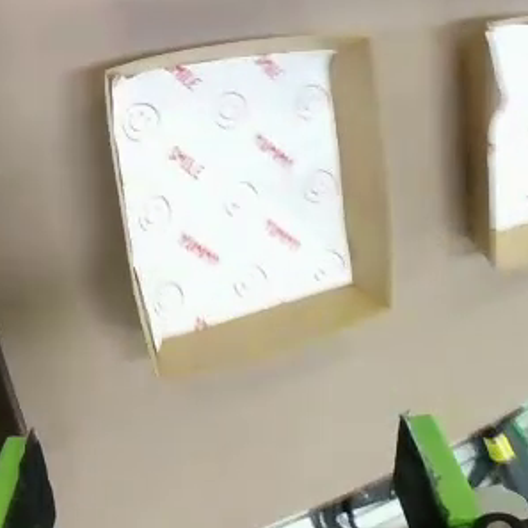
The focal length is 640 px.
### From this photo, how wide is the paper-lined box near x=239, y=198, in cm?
13.5

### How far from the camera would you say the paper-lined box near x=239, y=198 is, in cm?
32.0

